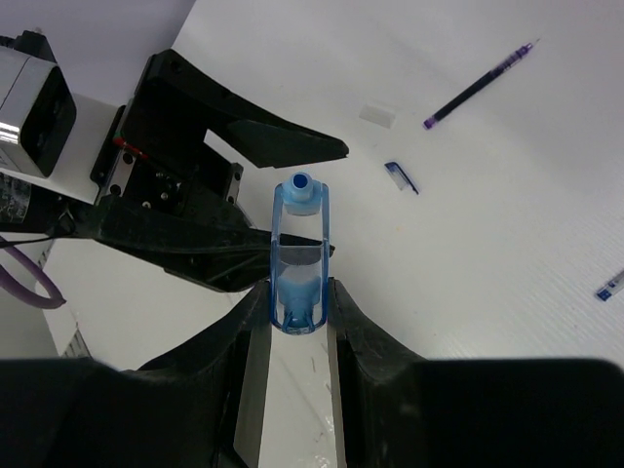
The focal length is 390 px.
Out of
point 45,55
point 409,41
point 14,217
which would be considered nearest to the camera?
point 45,55

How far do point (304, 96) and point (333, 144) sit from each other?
28.4 cm

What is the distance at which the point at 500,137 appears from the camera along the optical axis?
14.31 inches

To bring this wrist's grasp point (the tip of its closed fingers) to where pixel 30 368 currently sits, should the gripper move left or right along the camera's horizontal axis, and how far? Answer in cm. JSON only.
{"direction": "left", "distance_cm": 2.0}

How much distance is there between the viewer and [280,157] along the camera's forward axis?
0.26 metres

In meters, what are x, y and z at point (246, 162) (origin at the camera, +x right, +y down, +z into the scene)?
(-0.096, -0.105, 0.547)

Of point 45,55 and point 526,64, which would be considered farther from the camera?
point 526,64

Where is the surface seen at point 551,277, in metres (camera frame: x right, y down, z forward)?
(0.210, 0.036, 0.338)

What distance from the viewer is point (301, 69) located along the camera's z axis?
49.6 cm

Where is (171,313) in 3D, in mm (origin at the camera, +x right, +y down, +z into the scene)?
(-236, 127, 635)

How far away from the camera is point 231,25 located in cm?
57.2

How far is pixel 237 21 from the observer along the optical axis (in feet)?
1.86

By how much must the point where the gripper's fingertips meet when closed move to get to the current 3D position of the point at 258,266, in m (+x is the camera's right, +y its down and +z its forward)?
(-0.029, 0.000, 0.094)

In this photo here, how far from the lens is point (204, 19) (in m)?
0.61

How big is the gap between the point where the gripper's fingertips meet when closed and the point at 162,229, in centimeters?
9.4

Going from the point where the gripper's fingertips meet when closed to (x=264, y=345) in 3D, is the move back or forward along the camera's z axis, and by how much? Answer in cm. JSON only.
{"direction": "back", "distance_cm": 2.9}

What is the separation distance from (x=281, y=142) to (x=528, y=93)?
0.25 meters

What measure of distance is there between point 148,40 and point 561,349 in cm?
73.2

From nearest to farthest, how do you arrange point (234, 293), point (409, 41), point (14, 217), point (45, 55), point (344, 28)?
point (45, 55)
point (14, 217)
point (409, 41)
point (344, 28)
point (234, 293)

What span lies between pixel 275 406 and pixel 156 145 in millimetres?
403

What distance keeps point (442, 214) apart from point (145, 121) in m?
0.29

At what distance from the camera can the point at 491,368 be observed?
33 millimetres

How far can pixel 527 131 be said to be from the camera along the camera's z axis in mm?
350

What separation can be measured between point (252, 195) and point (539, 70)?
0.36 metres

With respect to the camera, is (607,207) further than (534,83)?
No

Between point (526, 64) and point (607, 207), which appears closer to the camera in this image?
point (607, 207)

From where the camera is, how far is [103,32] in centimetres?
60.3
